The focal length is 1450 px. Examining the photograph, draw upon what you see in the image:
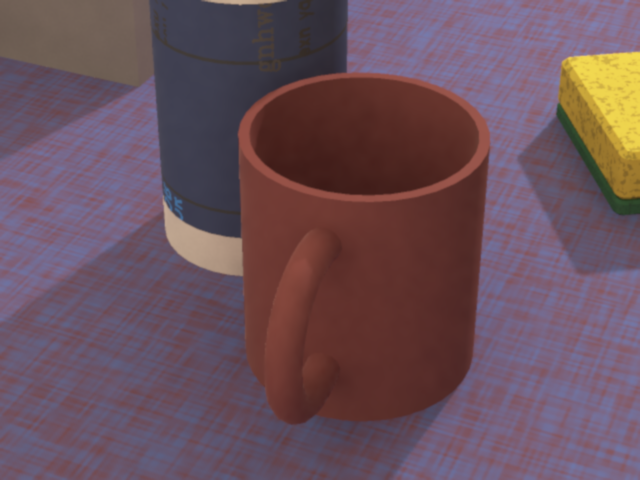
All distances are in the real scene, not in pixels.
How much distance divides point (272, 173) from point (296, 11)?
63mm

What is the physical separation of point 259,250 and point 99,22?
0.659 feet

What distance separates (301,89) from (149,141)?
0.435ft

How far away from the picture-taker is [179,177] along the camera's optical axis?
462 millimetres

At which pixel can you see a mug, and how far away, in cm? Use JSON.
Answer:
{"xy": [363, 246], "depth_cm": 38.0}

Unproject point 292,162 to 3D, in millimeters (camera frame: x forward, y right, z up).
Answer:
(434, -8, 23)

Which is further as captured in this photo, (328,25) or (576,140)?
(576,140)

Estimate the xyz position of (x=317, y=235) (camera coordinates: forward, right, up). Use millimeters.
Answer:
(374, -1, 1)

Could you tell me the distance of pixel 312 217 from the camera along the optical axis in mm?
378

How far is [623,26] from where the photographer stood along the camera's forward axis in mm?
620

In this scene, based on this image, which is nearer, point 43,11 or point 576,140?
point 576,140

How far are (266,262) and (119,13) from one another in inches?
7.75

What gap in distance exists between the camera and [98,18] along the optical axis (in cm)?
56.5

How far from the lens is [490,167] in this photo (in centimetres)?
52.7

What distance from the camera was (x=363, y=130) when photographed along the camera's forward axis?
43.6 cm

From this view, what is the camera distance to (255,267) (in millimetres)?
405

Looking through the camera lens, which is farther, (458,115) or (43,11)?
(43,11)

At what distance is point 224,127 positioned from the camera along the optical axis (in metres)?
0.44
